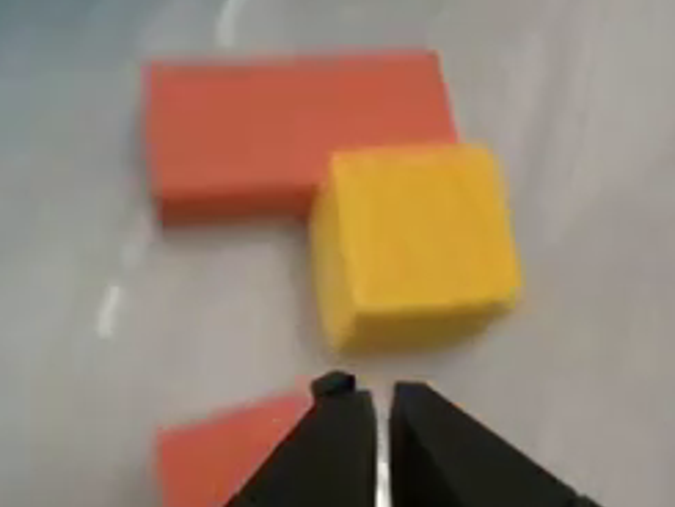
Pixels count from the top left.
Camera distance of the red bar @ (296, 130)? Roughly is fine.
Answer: 176 millimetres
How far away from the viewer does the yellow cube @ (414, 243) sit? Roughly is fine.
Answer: 156 millimetres
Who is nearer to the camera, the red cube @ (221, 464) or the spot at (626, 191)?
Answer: The red cube @ (221, 464)
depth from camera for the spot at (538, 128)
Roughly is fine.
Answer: 204 millimetres
